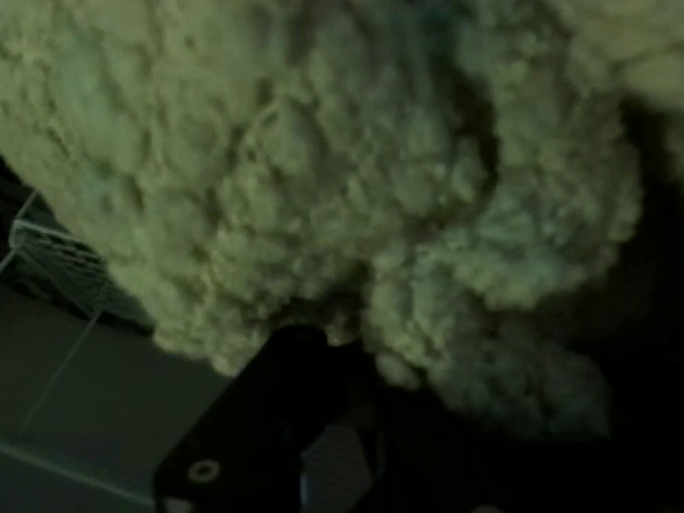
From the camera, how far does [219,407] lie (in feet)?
0.33

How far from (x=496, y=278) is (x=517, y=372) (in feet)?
0.06

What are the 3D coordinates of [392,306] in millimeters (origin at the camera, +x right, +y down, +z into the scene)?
(9, 9, 97)

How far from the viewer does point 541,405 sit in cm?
8.9

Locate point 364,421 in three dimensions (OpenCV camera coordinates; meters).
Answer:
(0.005, 0.039, 0.122)

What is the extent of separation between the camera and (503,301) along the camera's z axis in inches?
3.63

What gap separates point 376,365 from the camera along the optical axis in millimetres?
106

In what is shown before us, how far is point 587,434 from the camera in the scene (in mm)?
87

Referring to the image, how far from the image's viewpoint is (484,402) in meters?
0.09

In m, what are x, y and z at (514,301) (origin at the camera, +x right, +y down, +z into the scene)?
(0.030, 0.008, 0.092)

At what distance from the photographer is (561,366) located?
0.09 m

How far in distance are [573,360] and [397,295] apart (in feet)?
0.11

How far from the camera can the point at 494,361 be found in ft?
0.30

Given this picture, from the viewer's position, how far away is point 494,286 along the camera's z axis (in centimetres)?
9.1
